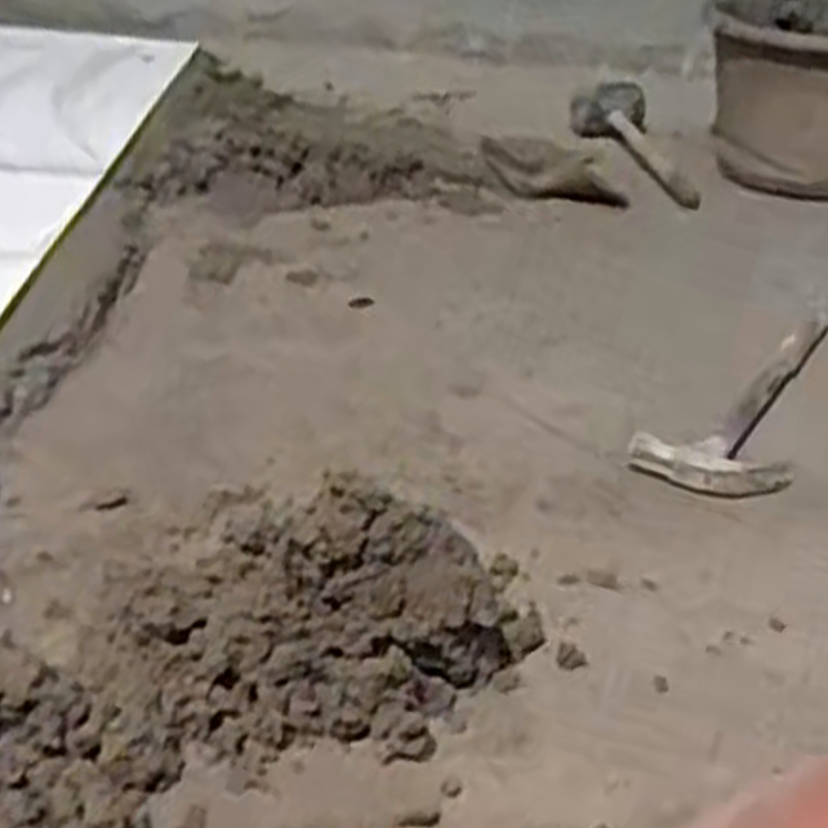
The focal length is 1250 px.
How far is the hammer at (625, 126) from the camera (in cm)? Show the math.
Edge pixels: (569, 104), (700, 193)
True span across the line of sight ≈ 19.2 cm
Apparent span = sqrt((700 - 569)^2 + (193 - 104)^2) = 158 px
Depth = focal length * true span / apparent span = 1250 * 19.2 / 158 = 151.9 cm
